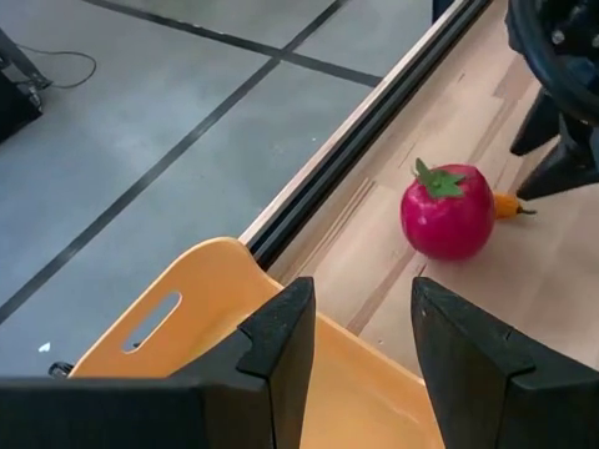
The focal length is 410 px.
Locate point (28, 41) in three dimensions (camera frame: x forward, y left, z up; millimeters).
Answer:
(3025, 1928, 1304)

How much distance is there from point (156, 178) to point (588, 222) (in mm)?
1770

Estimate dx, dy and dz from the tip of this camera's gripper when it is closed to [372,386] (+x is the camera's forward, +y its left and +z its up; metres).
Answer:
(0.149, -0.029, -0.085)

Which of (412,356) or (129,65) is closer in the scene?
(412,356)

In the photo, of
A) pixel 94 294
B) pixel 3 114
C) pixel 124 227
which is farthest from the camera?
pixel 3 114

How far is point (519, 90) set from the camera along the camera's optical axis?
1.237 feet

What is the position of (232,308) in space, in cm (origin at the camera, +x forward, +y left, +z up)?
(30.7, 4.9, -6.3)

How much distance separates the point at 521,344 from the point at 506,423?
0.013m

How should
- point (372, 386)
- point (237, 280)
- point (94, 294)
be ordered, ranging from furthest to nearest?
point (94, 294), point (237, 280), point (372, 386)

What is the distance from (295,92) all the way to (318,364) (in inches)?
71.08

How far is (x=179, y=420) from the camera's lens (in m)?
0.036

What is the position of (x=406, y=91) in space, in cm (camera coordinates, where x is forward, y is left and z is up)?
(40.0, -10.8, 13.4)

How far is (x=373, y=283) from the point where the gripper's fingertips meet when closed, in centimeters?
20.2

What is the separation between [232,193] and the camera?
1.653 m

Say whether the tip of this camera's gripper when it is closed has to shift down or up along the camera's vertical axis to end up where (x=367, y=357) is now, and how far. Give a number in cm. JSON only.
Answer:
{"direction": "down", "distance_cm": 5.8}

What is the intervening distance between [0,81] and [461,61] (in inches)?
102.19

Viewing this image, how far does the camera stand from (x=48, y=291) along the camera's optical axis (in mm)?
1616

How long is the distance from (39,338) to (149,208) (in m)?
0.607

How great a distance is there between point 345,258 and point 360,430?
0.127 meters

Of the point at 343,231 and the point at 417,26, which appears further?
the point at 417,26

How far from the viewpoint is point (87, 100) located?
2.372 m

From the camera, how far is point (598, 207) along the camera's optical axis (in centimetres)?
28.9

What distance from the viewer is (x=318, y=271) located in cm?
32.5

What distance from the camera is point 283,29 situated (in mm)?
2300

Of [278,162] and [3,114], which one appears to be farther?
[3,114]

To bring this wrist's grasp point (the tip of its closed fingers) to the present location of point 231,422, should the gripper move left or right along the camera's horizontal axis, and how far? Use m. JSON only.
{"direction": "left", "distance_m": 0.026}

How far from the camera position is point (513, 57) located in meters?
0.406
